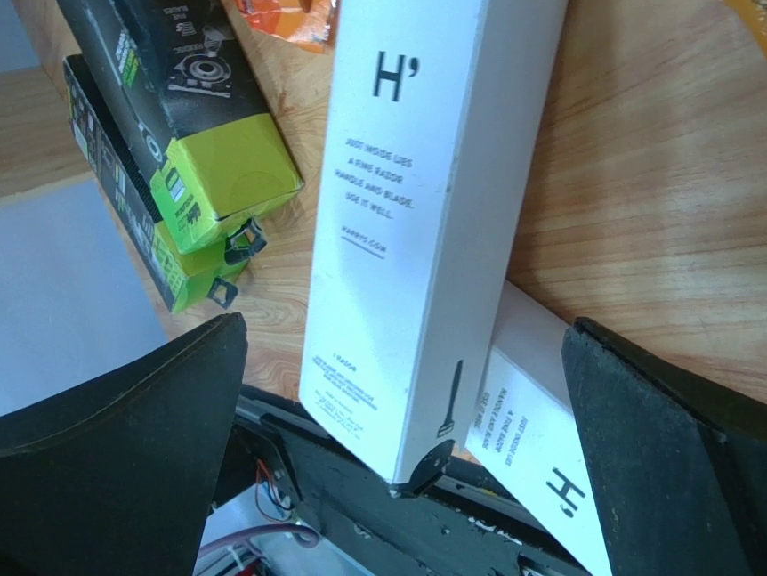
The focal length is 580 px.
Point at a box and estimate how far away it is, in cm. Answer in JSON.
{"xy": [430, 189], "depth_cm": 15.0}
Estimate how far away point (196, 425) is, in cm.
11.3
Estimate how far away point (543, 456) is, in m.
0.185
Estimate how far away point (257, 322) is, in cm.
47.3
